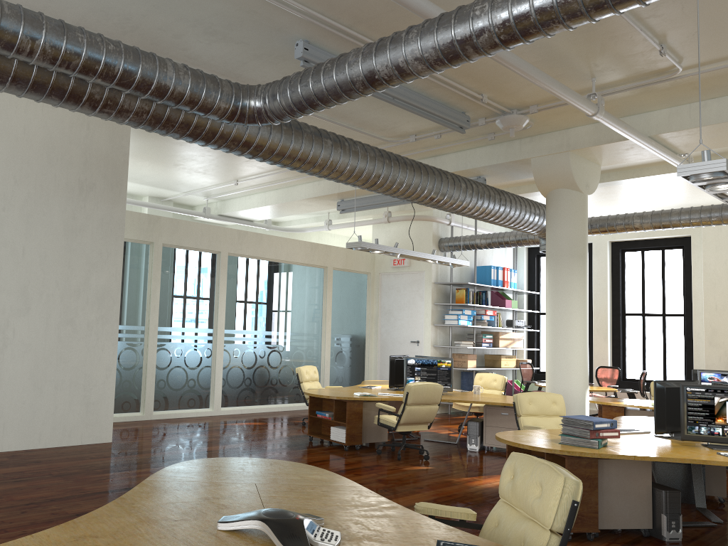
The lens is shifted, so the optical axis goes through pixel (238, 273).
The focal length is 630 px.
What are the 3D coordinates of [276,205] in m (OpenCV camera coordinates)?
(0.78, -1.37, 12.87)

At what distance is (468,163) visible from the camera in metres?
9.46

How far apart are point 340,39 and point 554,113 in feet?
11.2

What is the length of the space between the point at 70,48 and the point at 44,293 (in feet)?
14.1

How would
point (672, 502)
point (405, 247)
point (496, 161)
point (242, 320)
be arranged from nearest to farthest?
point (672, 502), point (496, 161), point (242, 320), point (405, 247)

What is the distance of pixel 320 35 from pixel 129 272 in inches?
227

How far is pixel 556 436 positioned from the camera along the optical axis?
19.2 ft

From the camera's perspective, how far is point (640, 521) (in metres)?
5.34

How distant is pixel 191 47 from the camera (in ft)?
21.1

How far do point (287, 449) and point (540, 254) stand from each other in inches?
403

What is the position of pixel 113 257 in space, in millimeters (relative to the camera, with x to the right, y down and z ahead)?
(-1717, -220, 8681)

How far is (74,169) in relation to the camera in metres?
8.36

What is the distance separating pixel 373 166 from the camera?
7.19 meters

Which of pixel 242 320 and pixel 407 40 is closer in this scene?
pixel 407 40

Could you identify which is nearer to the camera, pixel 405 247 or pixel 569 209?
pixel 569 209

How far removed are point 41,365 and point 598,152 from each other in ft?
25.5

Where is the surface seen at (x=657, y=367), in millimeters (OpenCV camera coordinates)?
(12500, 2809, 18800)

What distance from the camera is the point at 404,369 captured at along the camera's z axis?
9623 millimetres

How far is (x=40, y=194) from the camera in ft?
26.4

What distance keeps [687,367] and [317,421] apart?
8891 mm

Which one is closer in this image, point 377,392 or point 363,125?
point 363,125

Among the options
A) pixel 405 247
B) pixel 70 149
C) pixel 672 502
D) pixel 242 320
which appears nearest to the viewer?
pixel 672 502

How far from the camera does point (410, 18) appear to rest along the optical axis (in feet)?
18.5
